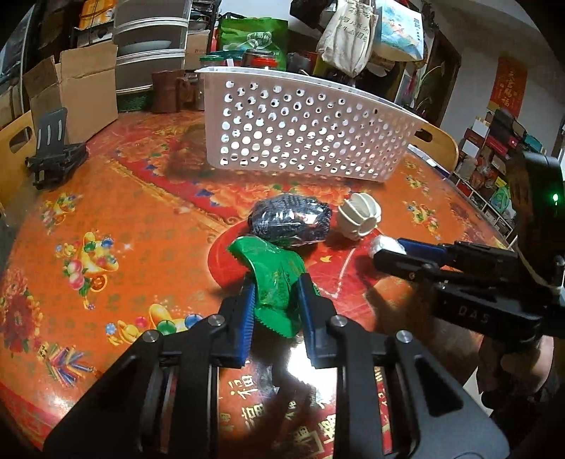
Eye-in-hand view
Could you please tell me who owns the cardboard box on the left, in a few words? Sorry, the photo can't show that.
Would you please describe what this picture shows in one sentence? Black gripper fingers reach towards a crumpled green item on a table with a red-orange fruit-patterned covering, with a dark crinkled item, white rounded items and a white perforated basket behind it, another black gripper at the right, and household clutter in the background.
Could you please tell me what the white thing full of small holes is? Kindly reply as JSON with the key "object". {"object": "plastic basket"}
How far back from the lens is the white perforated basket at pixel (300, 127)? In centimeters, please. The white perforated basket at pixel (300, 127) appears at a camera distance of 24.7 cm.
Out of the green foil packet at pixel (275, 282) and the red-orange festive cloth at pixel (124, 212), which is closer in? From the camera's viewpoint, the closer of the green foil packet at pixel (275, 282) and the red-orange festive cloth at pixel (124, 212) is the green foil packet.
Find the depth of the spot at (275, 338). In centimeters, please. The camera is separated from the spot at (275, 338) by 14.4 cm.
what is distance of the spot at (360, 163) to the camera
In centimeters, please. From the viewpoint of this photo, the spot at (360, 163) is 29.8 cm away.
